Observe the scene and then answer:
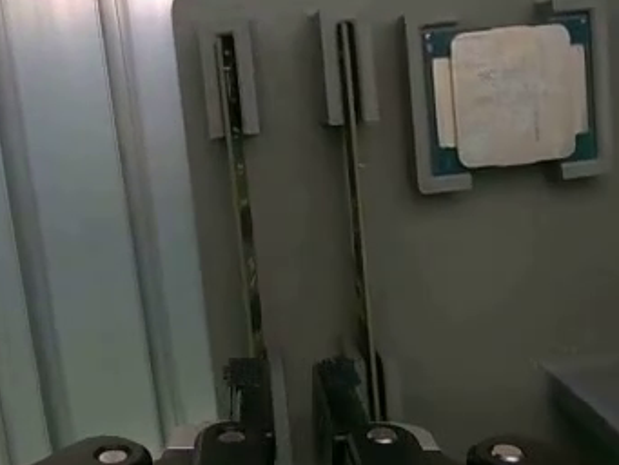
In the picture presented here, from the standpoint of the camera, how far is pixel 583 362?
0.858 feet

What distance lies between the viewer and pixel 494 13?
23.4 cm

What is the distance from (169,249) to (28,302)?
0.173ft

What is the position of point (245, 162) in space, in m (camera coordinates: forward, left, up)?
(0.236, 0.021, 0.023)

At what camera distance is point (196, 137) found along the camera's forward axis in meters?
0.236

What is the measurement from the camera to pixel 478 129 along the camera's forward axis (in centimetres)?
22.8

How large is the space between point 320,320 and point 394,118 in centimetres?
7.2

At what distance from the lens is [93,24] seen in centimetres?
22.9

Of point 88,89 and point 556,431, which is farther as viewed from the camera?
point 556,431

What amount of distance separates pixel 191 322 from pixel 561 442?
137 mm

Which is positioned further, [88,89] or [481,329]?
[481,329]

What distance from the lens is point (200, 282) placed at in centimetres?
24.8

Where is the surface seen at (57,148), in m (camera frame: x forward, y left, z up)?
(0.235, 0.086, 0.029)

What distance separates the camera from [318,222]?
0.242 meters

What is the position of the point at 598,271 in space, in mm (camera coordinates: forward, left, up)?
(255, -99, -13)

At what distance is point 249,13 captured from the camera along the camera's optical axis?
0.228 meters

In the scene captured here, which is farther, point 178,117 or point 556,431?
point 556,431

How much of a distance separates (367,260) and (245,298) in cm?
4.3

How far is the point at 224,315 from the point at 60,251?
0.060 meters

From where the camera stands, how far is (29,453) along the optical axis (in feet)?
0.835

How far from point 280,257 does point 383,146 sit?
0.166ft
